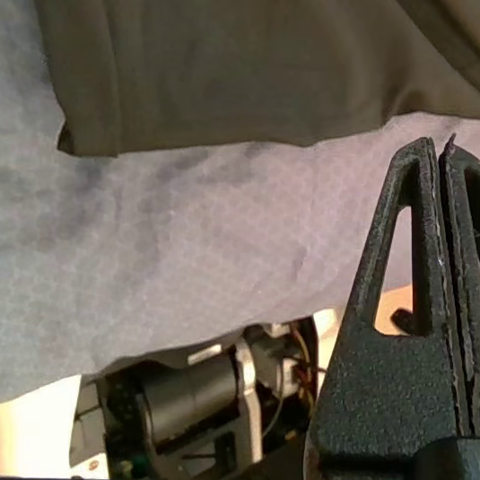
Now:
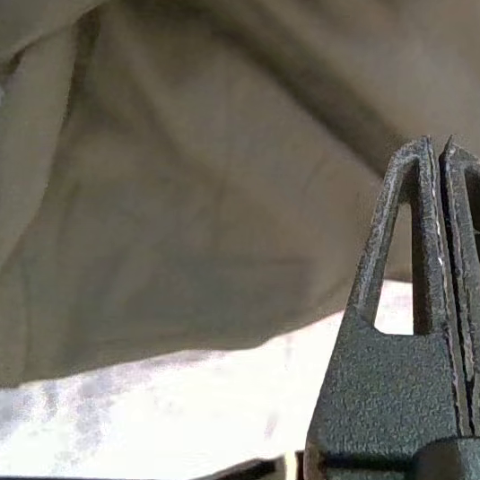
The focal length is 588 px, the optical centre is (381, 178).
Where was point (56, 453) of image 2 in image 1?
[117, 273]
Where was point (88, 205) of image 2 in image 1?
out of view
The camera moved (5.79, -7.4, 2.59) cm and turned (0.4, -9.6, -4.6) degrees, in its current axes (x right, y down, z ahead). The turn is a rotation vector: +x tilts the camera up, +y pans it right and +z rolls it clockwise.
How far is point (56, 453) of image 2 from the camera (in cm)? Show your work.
Same point in image 1: (117, 273)
Lens distortion: small
Without the rotation = (117, 273) rotated by (-0.4, 9.6, 4.6) degrees = (221, 255)
Shift in y = 255 - 453 = -198 px
Pixels from centre = 255 - 178 = 77 px
Depth = (focal length * move down - pixels from centre * move ahead) / shift = (588 * (-7.4) - 77 * 2.59) / (-198) = (-4351.2 - 199.43) / (-198) = -4550.63 / (-198) = 23.0 cm
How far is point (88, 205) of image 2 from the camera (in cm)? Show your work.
Same point in image 1: out of view, so can't triangulate
Depth: about 18.2 cm
